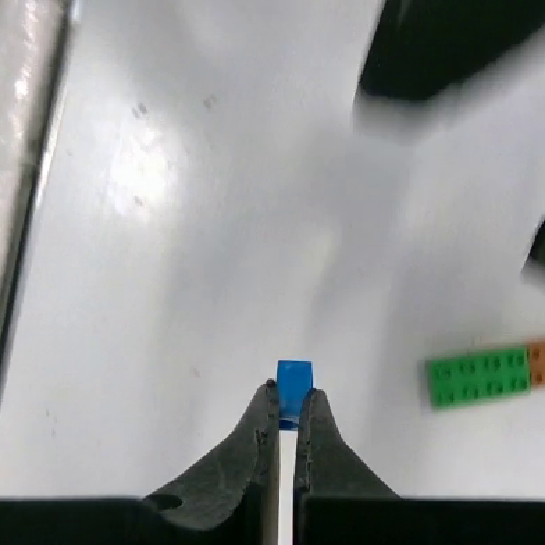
In this wrist-camera shot, is the small blue plastic brick @ (294, 374) to the right or the left of the green brick @ (491, 374)?
left
Based on the image, is the green brick @ (491, 374) less than 3 inches across? Reply YES or NO.
YES
To reach the green brick @ (491, 374), which is stationary, would the small blue plastic brick @ (294, 374) move closer to the camera or farther from the camera?
farther
